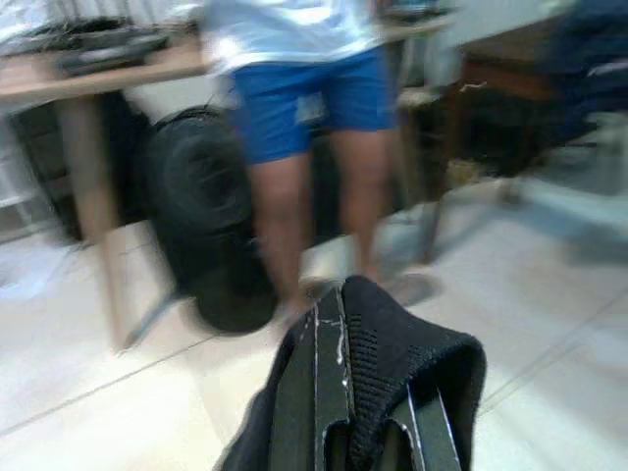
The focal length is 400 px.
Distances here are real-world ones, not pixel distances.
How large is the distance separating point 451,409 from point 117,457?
1012mm

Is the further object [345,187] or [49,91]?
[345,187]

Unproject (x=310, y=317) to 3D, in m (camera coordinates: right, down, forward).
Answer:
(-0.001, 0.019, 0.089)

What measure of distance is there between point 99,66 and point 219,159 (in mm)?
314

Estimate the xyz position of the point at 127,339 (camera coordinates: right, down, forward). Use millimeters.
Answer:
(-518, 291, 1095)

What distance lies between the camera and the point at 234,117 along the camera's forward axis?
854 mm

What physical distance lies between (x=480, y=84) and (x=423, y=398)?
1.06m

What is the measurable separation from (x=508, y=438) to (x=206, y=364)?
73.5cm

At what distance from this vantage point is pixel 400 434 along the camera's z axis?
6.5cm

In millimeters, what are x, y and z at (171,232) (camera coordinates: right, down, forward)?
(-346, -3, 960)

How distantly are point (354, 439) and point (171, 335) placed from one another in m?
1.16

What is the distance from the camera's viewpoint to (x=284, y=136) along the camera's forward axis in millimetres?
831

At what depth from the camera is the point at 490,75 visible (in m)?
0.95

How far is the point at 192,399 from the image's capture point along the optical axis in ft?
3.14

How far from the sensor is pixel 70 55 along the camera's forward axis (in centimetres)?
86.1

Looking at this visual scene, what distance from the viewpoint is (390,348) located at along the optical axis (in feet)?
0.24

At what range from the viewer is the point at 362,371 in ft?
0.23

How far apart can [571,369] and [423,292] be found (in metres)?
0.42

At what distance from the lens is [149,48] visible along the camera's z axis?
3.009 ft
